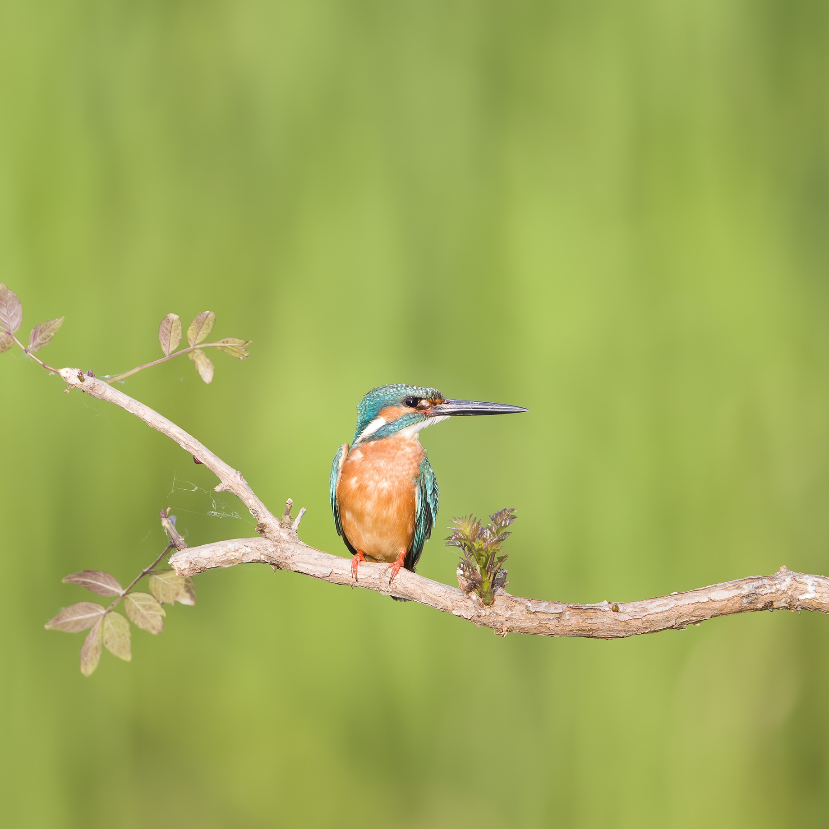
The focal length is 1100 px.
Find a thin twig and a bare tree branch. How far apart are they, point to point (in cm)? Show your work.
Thin twig: at (164, 359), depth ≈ 41.8 cm
Bare tree branch: at (184, 442), depth ≈ 44.6 cm
Offset across the image ≈ 3.2 cm
Depth offset = 44.6 − 41.8 = 2.8 cm
Distance = √(offset across the image² + depth offset²) = √(3.2² + 2.8²) = 4.3 cm
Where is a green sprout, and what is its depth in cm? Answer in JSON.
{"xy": [482, 553], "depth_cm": 44.9}
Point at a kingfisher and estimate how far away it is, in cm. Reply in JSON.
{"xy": [394, 473], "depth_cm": 57.2}
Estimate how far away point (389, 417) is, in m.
0.57
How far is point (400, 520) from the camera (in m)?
0.58
